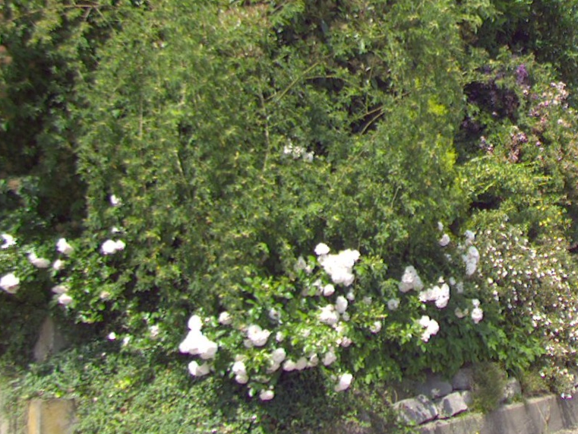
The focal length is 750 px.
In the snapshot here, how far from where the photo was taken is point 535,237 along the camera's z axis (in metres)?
5.56

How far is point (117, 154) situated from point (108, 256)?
28.3 inches

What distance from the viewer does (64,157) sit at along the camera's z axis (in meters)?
4.29

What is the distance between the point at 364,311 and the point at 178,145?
52.5 inches

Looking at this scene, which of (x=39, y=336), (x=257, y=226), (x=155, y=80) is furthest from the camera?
(x=39, y=336)

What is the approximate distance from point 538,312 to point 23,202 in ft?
10.9

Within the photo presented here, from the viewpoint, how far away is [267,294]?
359 cm

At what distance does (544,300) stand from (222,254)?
270 cm

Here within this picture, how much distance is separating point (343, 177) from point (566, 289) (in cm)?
225

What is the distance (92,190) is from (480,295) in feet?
8.07

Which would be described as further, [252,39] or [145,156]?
[252,39]

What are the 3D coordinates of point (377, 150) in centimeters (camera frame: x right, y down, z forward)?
(53, -38, 445)

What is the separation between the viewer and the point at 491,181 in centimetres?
572

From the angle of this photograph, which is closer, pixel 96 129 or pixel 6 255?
pixel 96 129

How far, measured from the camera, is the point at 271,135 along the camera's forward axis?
14.6 feet

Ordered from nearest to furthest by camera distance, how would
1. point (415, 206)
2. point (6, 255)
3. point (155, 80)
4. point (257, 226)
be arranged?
point (257, 226) < point (155, 80) < point (415, 206) < point (6, 255)

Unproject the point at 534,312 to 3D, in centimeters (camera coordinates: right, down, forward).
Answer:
(163, 61, 484)

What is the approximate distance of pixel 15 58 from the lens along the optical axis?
465 centimetres

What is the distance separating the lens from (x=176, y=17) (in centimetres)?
333

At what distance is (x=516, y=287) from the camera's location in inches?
188

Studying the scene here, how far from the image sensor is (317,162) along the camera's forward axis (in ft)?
12.9

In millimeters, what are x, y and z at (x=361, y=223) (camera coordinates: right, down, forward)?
(381, 35, 3857)

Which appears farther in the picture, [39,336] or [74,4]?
[39,336]
